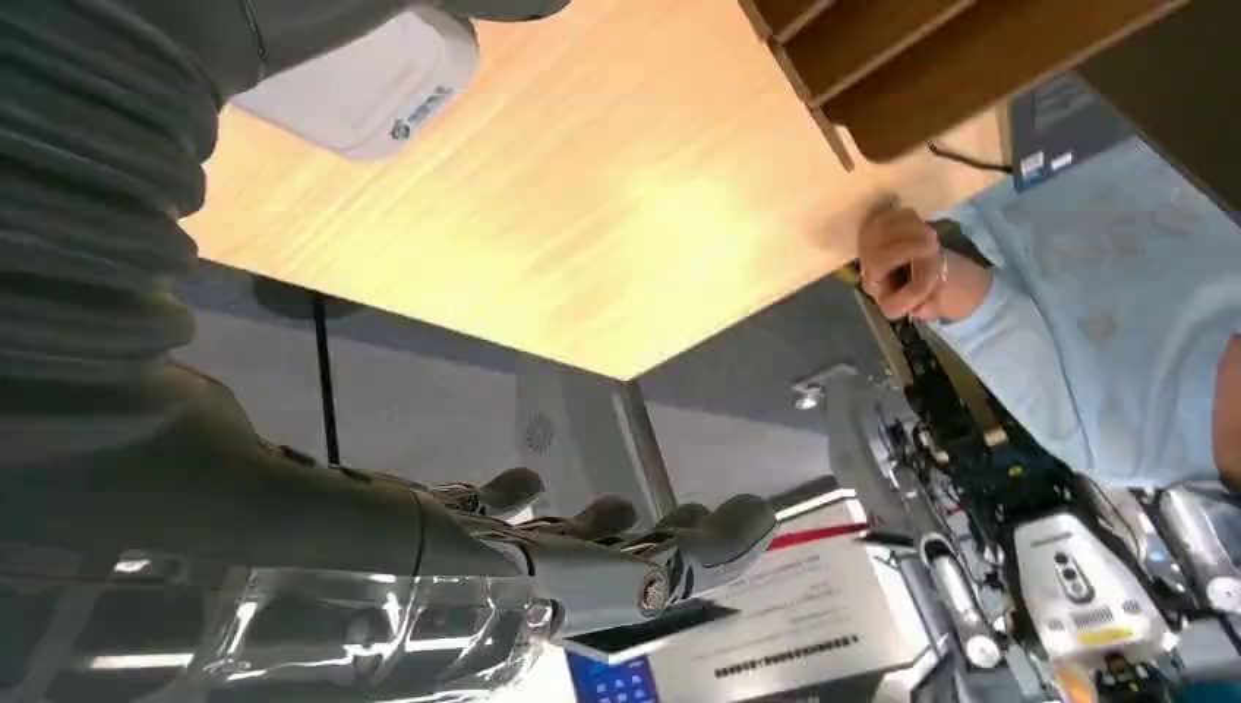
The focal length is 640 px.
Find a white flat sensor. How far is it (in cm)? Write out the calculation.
Location: (360, 81)
Edge pixels: (292, 134), (476, 44)
Size in pixels = √((476 − 292)² + (134 − 44)²) = 205 px
Real size ≈ 8.8 cm
Depth = focal length × real size ÷ size in pixels = 640 × 8.8 ÷ 205 = 27.5 cm
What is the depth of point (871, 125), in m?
0.220
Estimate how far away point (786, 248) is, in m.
0.548
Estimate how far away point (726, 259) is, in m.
0.539
